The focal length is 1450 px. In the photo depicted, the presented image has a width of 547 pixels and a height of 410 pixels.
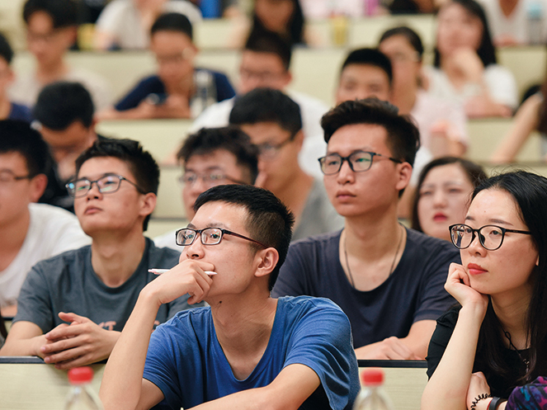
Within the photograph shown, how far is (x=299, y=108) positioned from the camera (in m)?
6.17

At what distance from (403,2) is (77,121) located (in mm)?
4789

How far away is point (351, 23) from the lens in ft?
36.0

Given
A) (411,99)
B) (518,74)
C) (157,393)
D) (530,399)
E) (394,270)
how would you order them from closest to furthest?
(530,399) → (157,393) → (394,270) → (411,99) → (518,74)

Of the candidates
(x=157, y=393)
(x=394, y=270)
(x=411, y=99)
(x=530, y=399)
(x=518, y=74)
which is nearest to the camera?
(x=530, y=399)

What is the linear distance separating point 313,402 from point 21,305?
1480 mm

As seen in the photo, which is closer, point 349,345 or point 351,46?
point 349,345

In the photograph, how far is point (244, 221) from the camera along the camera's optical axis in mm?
3394

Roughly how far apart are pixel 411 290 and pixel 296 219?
1.56 meters

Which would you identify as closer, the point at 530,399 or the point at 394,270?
the point at 530,399

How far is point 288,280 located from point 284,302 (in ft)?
3.22

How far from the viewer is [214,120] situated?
292 inches

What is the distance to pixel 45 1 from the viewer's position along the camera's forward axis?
9.51m

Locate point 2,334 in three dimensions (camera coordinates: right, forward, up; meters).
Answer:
(-0.87, 4.68, -0.42)

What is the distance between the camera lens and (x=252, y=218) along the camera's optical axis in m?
3.42

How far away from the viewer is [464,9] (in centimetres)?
906

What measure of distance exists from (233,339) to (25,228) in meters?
2.51

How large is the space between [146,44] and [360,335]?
24.3 feet

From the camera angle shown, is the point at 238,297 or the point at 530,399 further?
the point at 238,297

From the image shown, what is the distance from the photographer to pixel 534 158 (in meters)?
8.08

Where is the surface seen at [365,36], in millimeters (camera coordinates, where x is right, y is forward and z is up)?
(687, 10787, 1251)

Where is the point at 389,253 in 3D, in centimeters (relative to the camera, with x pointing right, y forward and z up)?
(37, 460, -15)

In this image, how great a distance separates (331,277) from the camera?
4555 mm
